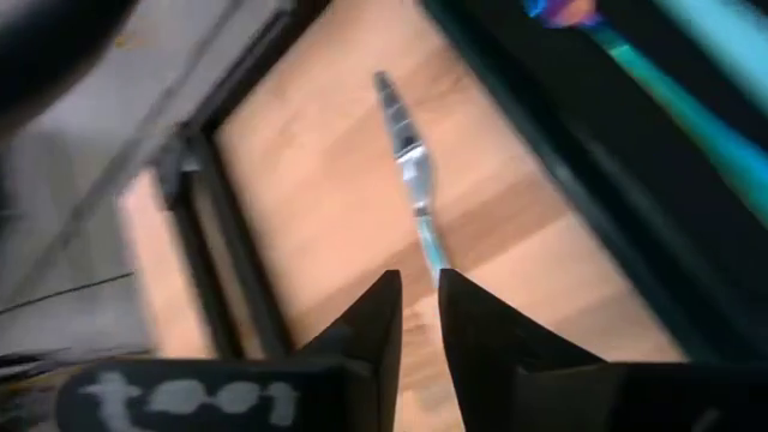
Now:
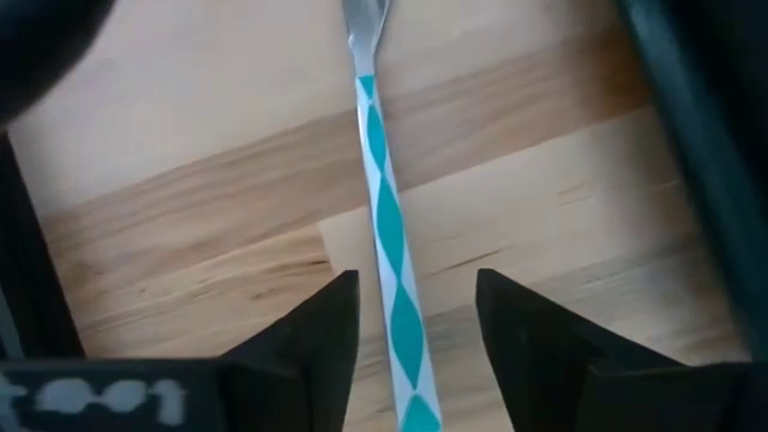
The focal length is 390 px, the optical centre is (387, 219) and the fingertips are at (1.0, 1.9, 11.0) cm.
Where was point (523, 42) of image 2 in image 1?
[508, 178]
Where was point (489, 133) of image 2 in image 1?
[499, 235]
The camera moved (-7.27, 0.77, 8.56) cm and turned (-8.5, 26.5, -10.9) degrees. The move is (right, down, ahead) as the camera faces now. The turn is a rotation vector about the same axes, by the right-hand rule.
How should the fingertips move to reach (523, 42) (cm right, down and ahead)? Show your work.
Same point in image 1: (508, 178)
Lens distortion: small
Without the rotation = (508, 178) rotated by (8.5, -26.5, 10.9) degrees = (336, 127)
Disparity in x = 336 - 523 = -187 px
Pixels from centre = 336 - 387 = -51 px
Depth = (focal length × move right - pixels from centre × move ahead) / disparity = (390 × (-7.27) - (-51) × 8.56) / (-187) = (-2835.3 - (-436.56)) / (-187) = -2398.74 / (-187) = 12.8 cm
Right of the camera = (x - centre x) × depth / focal length = (523 - 387) × 12.8 / 390 = 4.5 cm
Down from the camera = (y - centre y) × depth / focal length = (42 - 219) × 12.8 / 390 = -5.8 cm
From the fingertips = (right, down, depth) - fingertips = (4.5, -5.8, 12.8) - (1.0, 1.9, 11.0) = (3.5, -7.7, 1.8) cm
Between the fingers? no
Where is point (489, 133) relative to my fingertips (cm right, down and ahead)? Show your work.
Same point in image 1: (499, 235)
Lens distortion: small
Without the rotation = (499, 235) rotated by (8.5, -26.5, 10.9) degrees = (316, 180)
Disparity in x = 316 - 489 = -173 px
Pixels from centre = 316 - 387 = -71 px
Depth = (focal length × move right - pixels from centre × move ahead) / disparity = (390 × (-7.27) - (-71) × 8.56) / (-173) = (-2835.3 - (-607.76)) / (-173) = -2227.54 / (-173) = 12.9 cm
Right of the camera = (x - centre x) × depth / focal length = (489 - 387) × 12.9 / 390 = 3.4 cm
Down from the camera = (y - centre y) × depth / focal length = (133 - 219) × 12.9 / 390 = -2.8 cm
From the fingertips = (right, down, depth) - fingertips = (3.4, -2.8, 12.9) - (1.0, 1.9, 11.0) = (2.4, -4.7, 1.9) cm
Between the fingers? no
